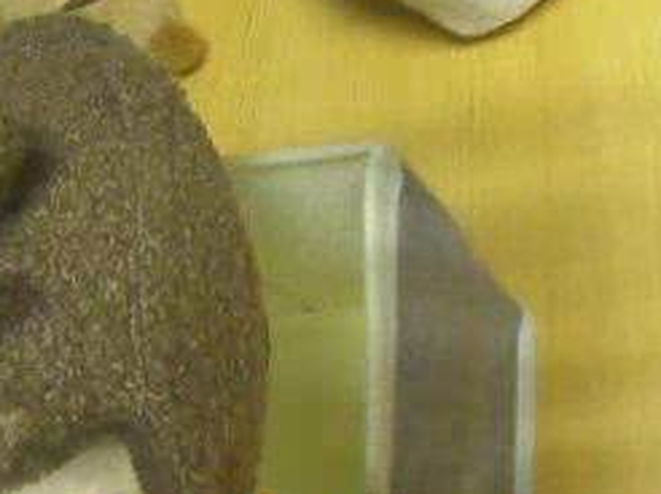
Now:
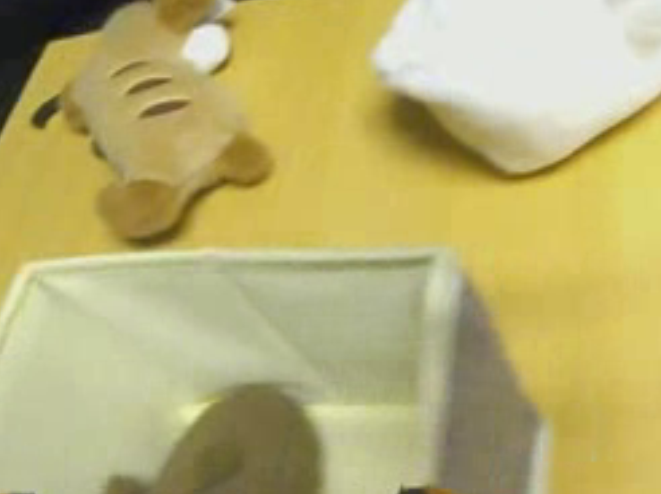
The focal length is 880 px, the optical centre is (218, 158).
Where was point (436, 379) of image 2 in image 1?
[384, 286]
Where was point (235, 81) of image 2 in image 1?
out of view
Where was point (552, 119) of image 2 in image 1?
out of view
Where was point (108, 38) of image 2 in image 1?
out of view
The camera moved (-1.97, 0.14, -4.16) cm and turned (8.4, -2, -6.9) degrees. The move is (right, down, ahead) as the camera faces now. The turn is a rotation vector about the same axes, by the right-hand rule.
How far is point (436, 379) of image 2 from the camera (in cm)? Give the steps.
Same point in image 1: (384, 286)
Lens distortion: too large to triangulate
Estimated depth ≈ 24.4 cm
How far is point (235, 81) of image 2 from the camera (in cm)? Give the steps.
Same point in image 1: out of view, so can't triangulate
Estimated depth ≈ 67.1 cm
